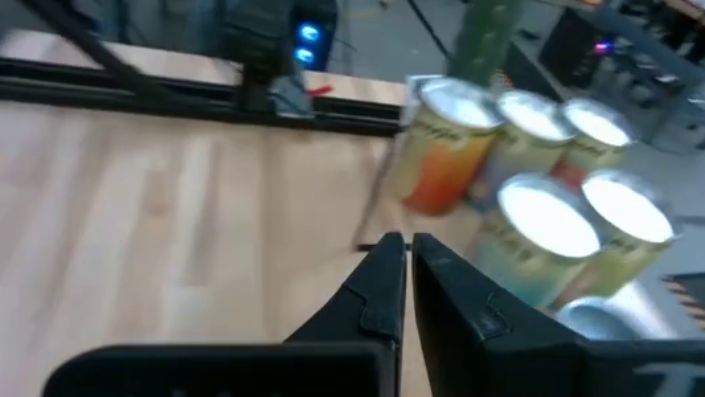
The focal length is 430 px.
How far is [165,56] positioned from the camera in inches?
28.94

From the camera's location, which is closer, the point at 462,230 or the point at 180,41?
the point at 462,230

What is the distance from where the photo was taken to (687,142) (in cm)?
292.6

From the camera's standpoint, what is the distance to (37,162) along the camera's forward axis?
512mm

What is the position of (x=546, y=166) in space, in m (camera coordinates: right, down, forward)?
(0.162, -0.027, 0.351)

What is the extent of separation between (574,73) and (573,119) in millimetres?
3490

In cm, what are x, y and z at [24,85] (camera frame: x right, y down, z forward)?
(-42.5, -14.7, 57.7)

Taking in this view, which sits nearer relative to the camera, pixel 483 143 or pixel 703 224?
pixel 483 143

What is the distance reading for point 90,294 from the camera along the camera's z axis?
0.41 meters

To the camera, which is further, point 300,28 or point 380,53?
point 380,53

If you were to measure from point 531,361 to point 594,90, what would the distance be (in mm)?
3804

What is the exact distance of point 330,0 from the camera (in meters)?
2.07

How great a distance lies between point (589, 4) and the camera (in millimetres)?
3346

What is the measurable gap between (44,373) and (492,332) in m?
0.41

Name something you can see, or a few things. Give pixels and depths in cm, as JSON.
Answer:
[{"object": "cans", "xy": [536, 217], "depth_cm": 24.9}]

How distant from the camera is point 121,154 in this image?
0.55 meters

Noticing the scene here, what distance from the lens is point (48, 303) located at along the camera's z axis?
0.40 metres

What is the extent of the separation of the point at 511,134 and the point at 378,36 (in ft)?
9.67
